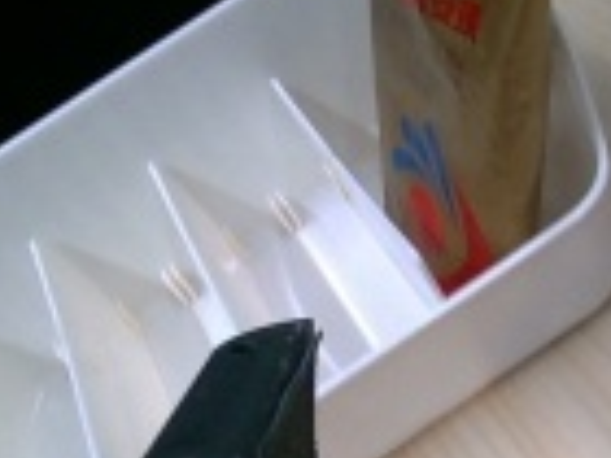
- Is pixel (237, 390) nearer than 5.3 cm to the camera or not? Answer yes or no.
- No.
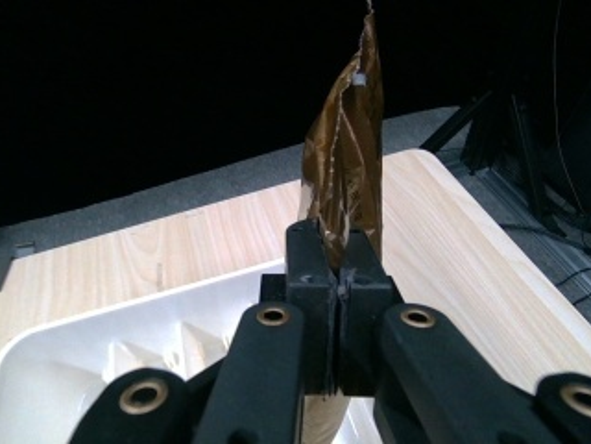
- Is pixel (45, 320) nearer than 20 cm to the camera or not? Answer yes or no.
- No.
